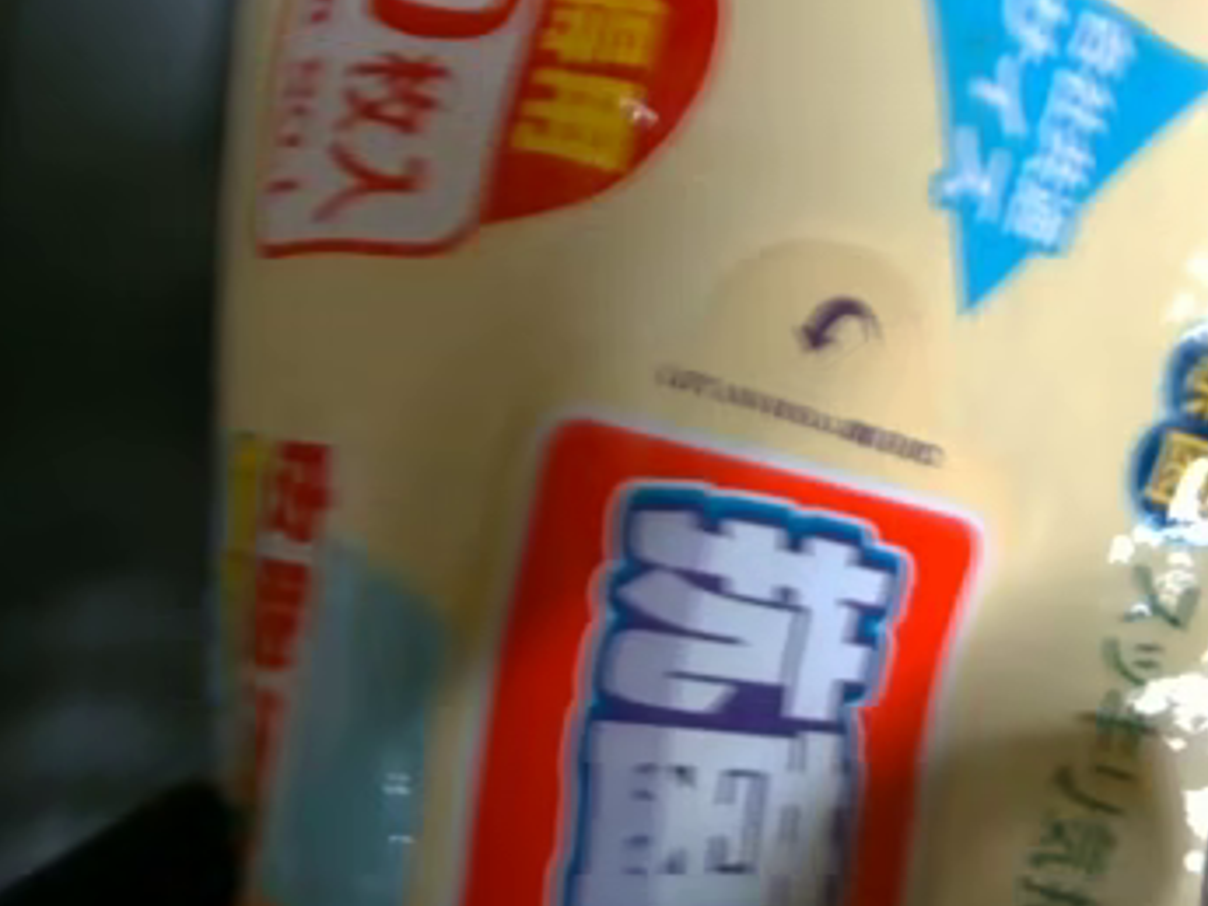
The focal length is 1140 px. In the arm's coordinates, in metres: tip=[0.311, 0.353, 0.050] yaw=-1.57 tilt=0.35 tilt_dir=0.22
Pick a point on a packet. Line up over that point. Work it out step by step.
Packet: pixel (933, 201)
Where the gripper would land: (715, 745)
Gap right in the image ≈ 0.018 m
Gap up in the image ≈ 0.053 m
Image right, in the arm's axes = (cos(yaw), sin(yaw)) = (cos(-1.57), sin(-1.57)) = (0.001, -1.000)
Image up, in the arm's axes = (-sin(yaw), cos(yaw)) = (1.000, 0.001)
Move = gap right * image right + gap up * image up = 0.018 * (0.001, -1.000) + 0.053 * (1.000, 0.001) = (0.053, -0.018) m
Target = tip + move = (0.311, 0.353) + (0.053, -0.018) = (0.364, 0.335) m
Distance to move = sqrt(0.053^2 + (-0.018)^2) = 0.056 m
Lined up before moving (within 0.02 m)? 0.056 >= 0.02, so no
